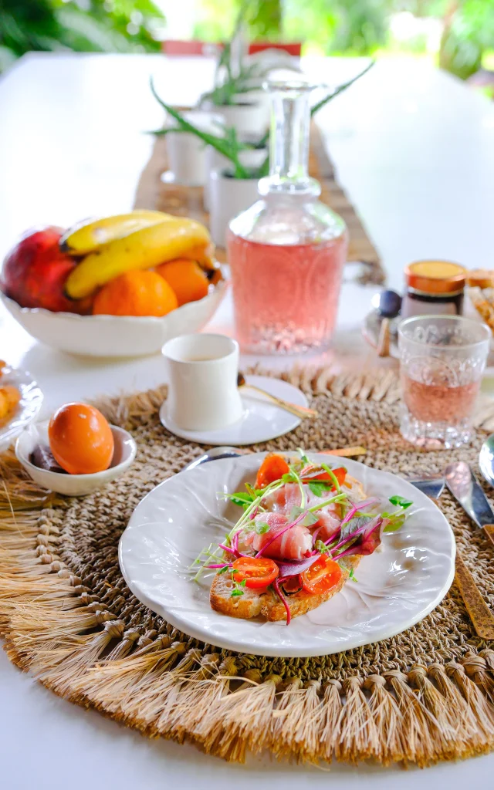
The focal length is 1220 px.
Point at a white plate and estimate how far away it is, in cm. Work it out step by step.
Pixel: (313, 631)
Opposite edges: (119, 548), (451, 584)
Span in the image = sqrt((451 - 119)**2 + (584 - 548)**2) = 334 px
Real span ~ 23.2 cm
Distance from the camera = focal length * real span / span in the image = 1220 * 23.2 / 334 = 84.7 cm
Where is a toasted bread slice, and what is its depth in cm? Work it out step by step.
Pixel: (269, 597)
Opposite edges: (211, 605), (342, 586)
Span in the image = sqrt((342 - 211)**2 + (605 - 586)**2) = 132 px
Real span ~ 8.8 cm
Distance from the camera = focal length * real span / span in the image = 1220 * 8.8 / 132 = 81.3 cm
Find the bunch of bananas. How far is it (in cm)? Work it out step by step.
Pixel: (130, 247)
Opposite edges: (62, 251), (208, 232)
Span in the image = sqrt((208 - 62)**2 + (251 - 232)**2) = 147 px
Real span ~ 13.9 cm
Distance from the camera = focal length * real span / span in the image = 1220 * 13.9 / 147 = 115.4 cm
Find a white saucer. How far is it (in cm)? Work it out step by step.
Pixel: (252, 419)
Opposite edges: (172, 433), (306, 400)
Span in the image = sqrt((306 - 172)**2 + (433 - 400)**2) = 138 px
Real span ~ 11.9 cm
Distance from the camera = focal length * real span / span in the image = 1220 * 11.9 / 138 = 105.2 cm
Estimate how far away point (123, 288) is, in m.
1.141
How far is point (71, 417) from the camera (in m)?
0.950
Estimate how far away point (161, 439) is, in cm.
104.1
